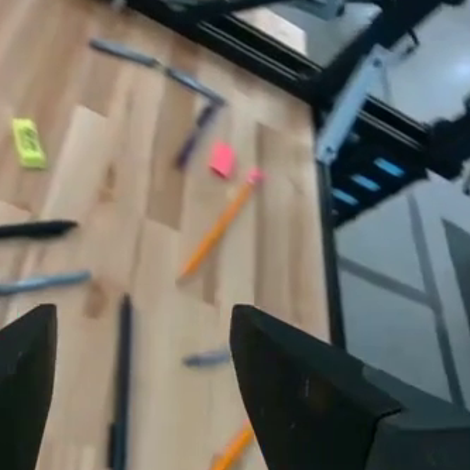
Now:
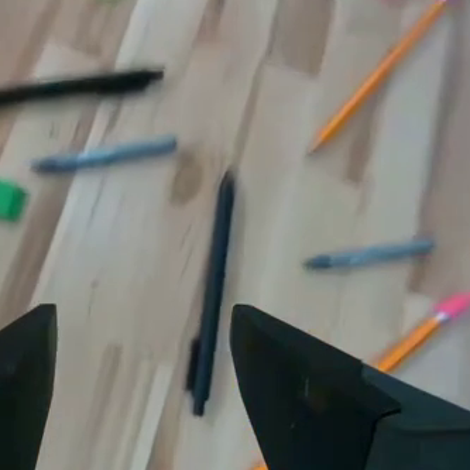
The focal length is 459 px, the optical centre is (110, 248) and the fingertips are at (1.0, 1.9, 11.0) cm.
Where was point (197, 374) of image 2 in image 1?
[116, 451]
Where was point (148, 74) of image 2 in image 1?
[65, 224]
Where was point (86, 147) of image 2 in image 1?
[22, 277]
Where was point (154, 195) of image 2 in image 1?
[73, 313]
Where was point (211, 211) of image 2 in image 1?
[115, 323]
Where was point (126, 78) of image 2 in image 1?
[49, 226]
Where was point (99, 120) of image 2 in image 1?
[30, 257]
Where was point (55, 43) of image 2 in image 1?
out of view
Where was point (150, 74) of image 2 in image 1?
[66, 224]
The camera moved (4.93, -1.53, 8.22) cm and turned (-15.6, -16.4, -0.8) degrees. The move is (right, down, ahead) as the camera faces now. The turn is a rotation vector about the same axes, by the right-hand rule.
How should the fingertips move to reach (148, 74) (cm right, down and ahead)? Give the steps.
Match in image 1: (65, 224)
Lens distortion: small
Corrected for the turn = (65, 224) rotated by (15.6, 16.4, 0.8) degrees = (201, 92)
Parallax in x = 201 − 148 = 53 px
Pixels from centre = 201 − 110 = 91 px
Depth = (focal length × move right − pixels from centre × move ahead) / parallax = (459 × 4.93 − 91 × 8.22) / 53 = (2262.87 − 748.02) / 53 = 1514.85 / 53 = 28.6 cm
Right of the camera = (x − centre x) × depth / focal length = (148 − 110) × 28.6 / 459 = 2.4 cm
Down from the camera = (y − centre y) × depth / focal length = (74 − 248) × 28.6 / 459 = -10.8 cm
Offset = (right, down, depth) − fingertips = (2.4, -10.8, 28.6) − (1.0, 1.9, 11.0) = (1.4, -12.7, 17.6) cm
Is that point where the fingertips would close? no
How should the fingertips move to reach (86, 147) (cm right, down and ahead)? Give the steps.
Match in image 1: (22, 277)
Lens distortion: small
Corrected for the turn = (22, 277) rotated by (15.6, 16.4, 0.8) degrees = (155, 150)
Parallax in x = 155 − 86 = 69 px
Pixels from centre = 155 − 110 = 45 px
Depth = (focal length × move right − pixels from centre × move ahead) / parallax = (459 × 4.93 − 45 × 8.22) / 69 = (2262.87 − 369.9) / 69 = 1892.97 / 69 = 27.4 cm
Right of the camera = (x − centre x) × depth / focal length = (86 − 110) × 27.4 / 459 = -1.4 cm
Down from the camera = (y − centre y) × depth / focal length = (147 − 248) × 27.4 / 459 = -6.0 cm
Offset = (right, down, depth) − fingertips = (-1.4, -6.0, 27.4) − (1.0, 1.9, 11.0) = (-2.4, -7.9, 16.4) cm
Is that point where the fingertips would close? no
